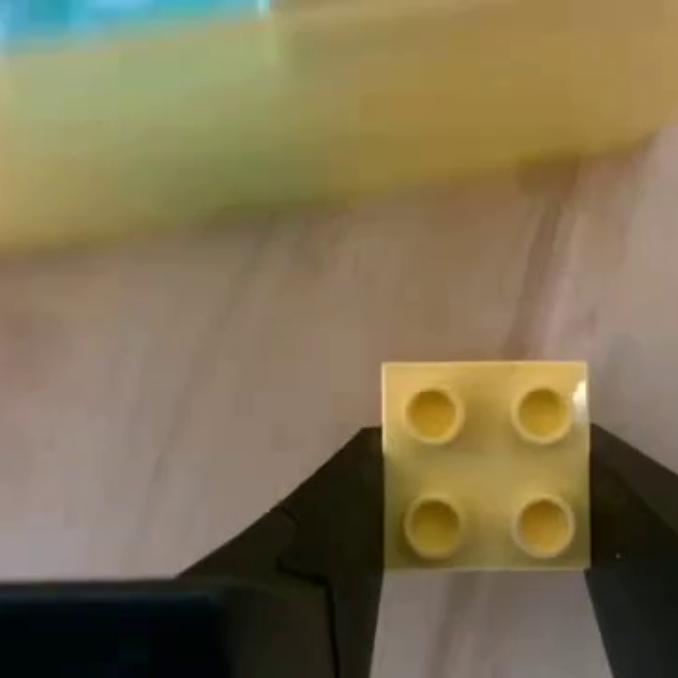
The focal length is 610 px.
As a diptych made by cutting this image in two, which panel omits the yellow block near column 488, row 462, left or right?
Options: right | left
Answer: left
To tow the yellow block near column 488, row 462 further from the centre of the photo, which side of it should the rope be tied to, right or left?
Options: left | right
Answer: right
